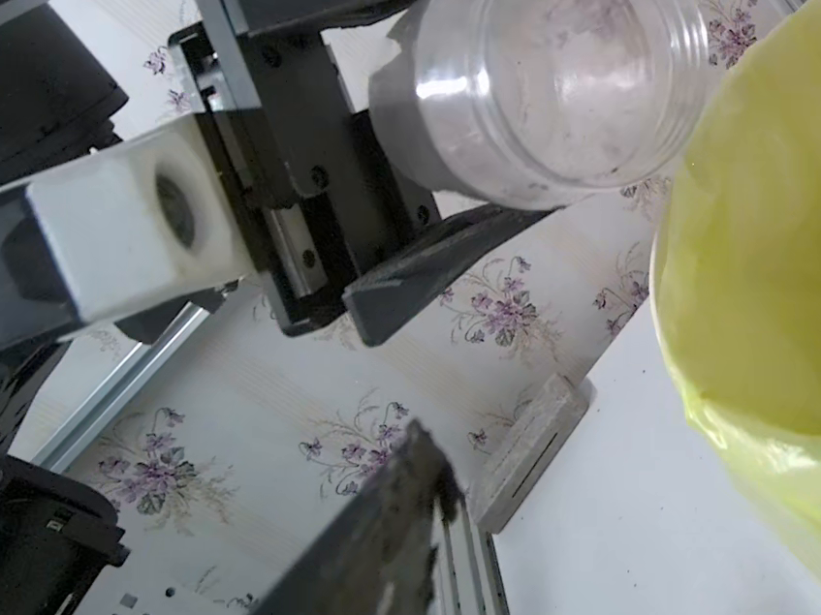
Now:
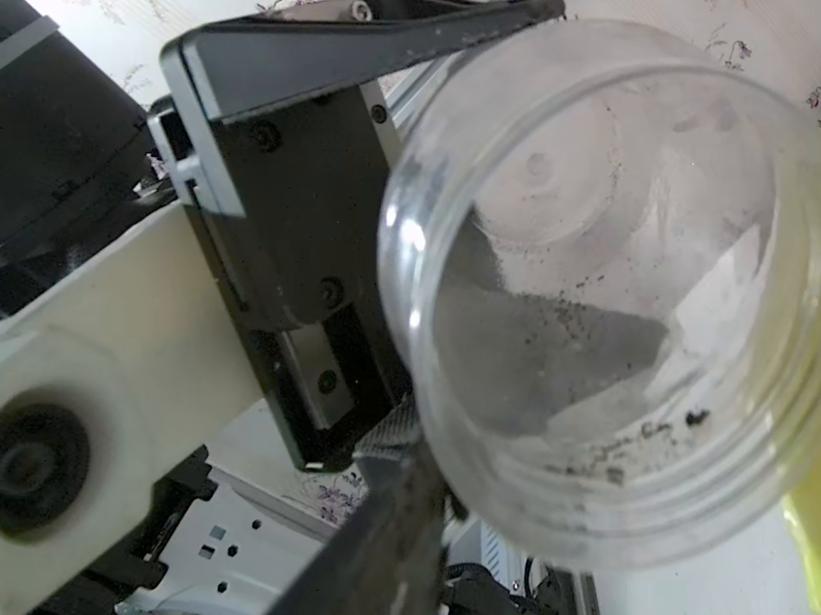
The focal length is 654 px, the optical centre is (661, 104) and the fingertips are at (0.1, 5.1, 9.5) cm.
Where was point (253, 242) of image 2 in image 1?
[262, 132]
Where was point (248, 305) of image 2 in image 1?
[251, 188]
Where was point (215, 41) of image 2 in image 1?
out of view
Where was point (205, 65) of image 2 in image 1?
out of view
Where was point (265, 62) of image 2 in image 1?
out of view
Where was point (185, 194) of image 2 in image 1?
[198, 103]
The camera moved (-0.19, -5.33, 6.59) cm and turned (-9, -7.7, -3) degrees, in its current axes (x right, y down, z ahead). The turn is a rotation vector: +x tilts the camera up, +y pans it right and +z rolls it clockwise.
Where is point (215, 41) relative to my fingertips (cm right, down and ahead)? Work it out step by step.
In image 1: out of view, so can't triangulate
Depth ≈ 13.9 cm
Right of the camera = (x − centre x) × depth ÷ focal length = (215 − 661) × 13.9 ÷ 654 = -9.5 cm
Down from the camera = (y − centre y) × depth ÷ focal length = (41 − 104) × 13.9 ÷ 654 = -1.3 cm
From the fingertips = (right, down, depth) − fingertips = (-9.5, -1.3, 13.9) − (0.1, 5.1, 9.5) = (-9.6, -6.4, 4.4) cm
Between the fingers? no
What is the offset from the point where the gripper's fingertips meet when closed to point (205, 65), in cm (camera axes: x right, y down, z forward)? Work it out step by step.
In image 1: out of view, so can't triangulate
Depth ≈ 13.9 cm
Right of the camera = (x − centre x) × depth ÷ focal length = (205 − 661) × 13.9 ÷ 654 = -9.7 cm
Down from the camera = (y − centre y) × depth ÷ focal length = (65 − 104) × 13.9 ÷ 654 = -0.8 cm
From the fingertips = (right, down, depth) − fingertips = (-9.7, -0.8, 13.9) − (0.1, 5.1, 9.5) = (-9.8, -5.9, 4.4) cm
Between the fingers? no
